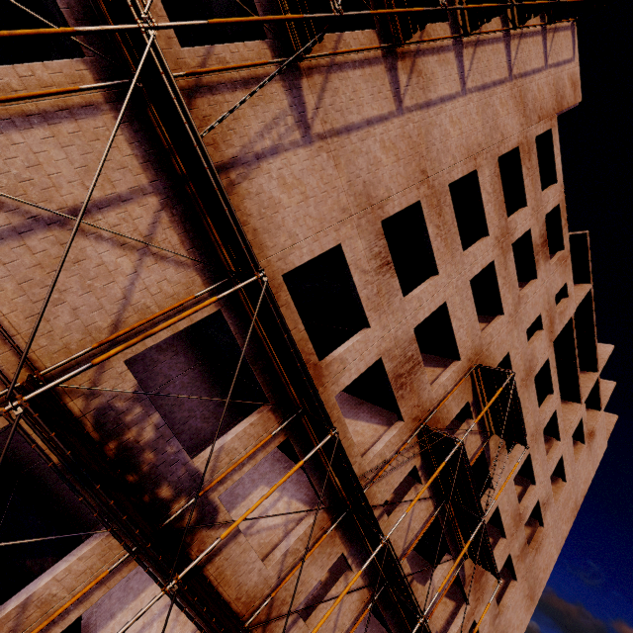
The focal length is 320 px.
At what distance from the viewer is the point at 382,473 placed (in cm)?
1066

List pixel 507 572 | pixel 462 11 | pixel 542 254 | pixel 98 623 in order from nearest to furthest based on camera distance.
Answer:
pixel 98 623 → pixel 462 11 → pixel 542 254 → pixel 507 572

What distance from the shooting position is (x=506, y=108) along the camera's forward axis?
45.9 feet

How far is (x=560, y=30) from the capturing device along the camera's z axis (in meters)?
16.4

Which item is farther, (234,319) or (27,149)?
(234,319)

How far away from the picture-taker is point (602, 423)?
2688cm

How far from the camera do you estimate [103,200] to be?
5.92m

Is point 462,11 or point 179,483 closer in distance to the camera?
point 179,483

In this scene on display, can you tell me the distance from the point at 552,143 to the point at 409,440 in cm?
1758

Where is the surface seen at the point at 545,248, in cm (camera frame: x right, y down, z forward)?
(1263, -374, 1745)

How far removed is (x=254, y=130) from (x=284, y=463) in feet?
37.5

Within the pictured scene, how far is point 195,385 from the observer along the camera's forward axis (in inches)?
591

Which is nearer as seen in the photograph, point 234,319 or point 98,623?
point 234,319

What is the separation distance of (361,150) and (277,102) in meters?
2.85

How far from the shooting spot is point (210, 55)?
680 cm

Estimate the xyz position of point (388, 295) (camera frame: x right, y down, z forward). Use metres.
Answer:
(2.39, -0.71, 10.55)

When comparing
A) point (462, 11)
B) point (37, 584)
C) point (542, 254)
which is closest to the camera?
point (37, 584)

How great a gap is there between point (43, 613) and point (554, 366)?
2416cm

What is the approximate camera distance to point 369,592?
439 inches

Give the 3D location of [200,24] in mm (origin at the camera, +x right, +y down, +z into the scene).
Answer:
(-1853, -4660, 5047)

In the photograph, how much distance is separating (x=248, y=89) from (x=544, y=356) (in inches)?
793

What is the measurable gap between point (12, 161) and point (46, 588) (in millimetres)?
7634

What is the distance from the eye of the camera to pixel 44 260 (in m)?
5.51
